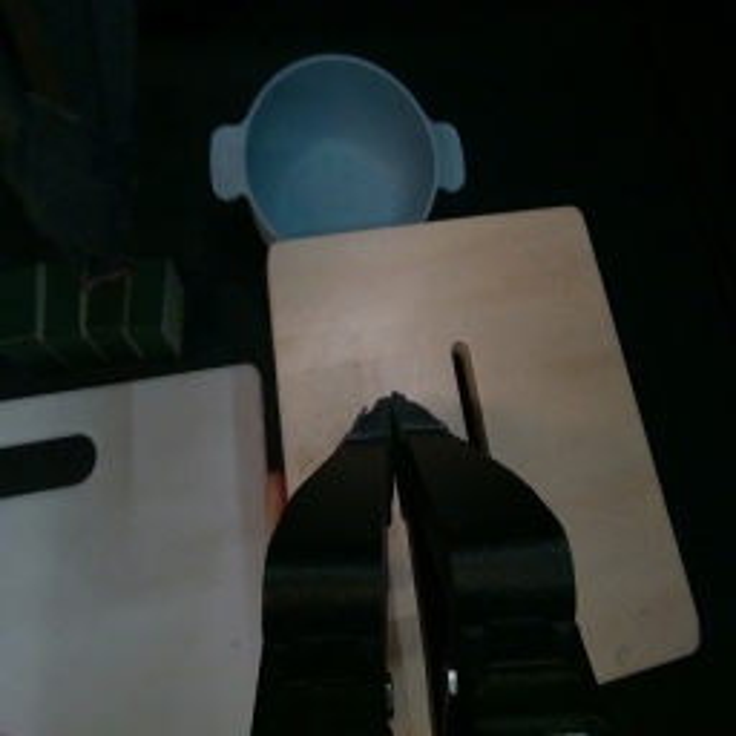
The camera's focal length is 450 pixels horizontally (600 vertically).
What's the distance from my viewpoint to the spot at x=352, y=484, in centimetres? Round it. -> Looks like 9 centimetres.
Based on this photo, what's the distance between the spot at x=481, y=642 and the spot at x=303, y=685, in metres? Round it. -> Estimated: 0.03 metres.
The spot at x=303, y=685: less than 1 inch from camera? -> no
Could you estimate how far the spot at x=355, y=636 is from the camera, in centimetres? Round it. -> Its depth is about 7 centimetres.
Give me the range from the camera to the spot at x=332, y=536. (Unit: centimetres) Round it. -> Approximately 8 centimetres.
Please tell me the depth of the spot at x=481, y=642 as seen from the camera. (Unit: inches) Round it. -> The camera is 3 inches from the spot at x=481, y=642.
